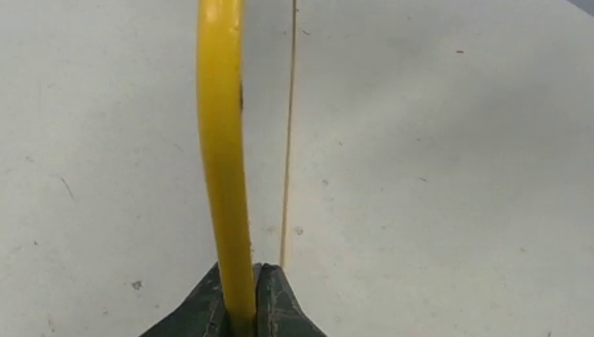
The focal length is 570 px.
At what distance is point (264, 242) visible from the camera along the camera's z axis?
300mm

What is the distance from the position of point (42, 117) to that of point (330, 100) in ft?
0.614

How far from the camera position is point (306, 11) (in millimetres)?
468

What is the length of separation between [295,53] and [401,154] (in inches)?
4.37

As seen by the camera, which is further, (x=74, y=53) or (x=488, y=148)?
(x=488, y=148)

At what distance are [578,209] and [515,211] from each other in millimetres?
54

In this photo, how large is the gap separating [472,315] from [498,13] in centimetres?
35.5

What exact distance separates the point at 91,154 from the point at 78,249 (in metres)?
0.062

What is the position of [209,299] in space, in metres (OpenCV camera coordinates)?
(-0.017, 0.026, 0.111)

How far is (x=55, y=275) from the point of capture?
254 mm

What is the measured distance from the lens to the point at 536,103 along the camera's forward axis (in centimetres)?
47.5

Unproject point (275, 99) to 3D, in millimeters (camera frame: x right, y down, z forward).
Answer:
(-15, -45, 381)

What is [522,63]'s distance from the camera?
20.19 inches

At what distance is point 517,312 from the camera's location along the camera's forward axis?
31.9 centimetres

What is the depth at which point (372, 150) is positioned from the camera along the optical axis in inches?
14.81

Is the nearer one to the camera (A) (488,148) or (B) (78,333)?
(B) (78,333)

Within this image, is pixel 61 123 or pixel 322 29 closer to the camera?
pixel 61 123

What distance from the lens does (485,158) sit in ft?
1.335

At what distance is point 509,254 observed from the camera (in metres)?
0.349

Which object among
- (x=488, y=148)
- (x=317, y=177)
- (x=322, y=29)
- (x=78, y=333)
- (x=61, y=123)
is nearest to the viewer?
(x=78, y=333)

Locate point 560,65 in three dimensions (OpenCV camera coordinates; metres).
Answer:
(0.237, -0.092, 0.530)

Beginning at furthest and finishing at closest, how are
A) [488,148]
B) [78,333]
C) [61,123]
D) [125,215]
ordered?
[488,148], [61,123], [125,215], [78,333]

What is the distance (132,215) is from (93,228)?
21 mm
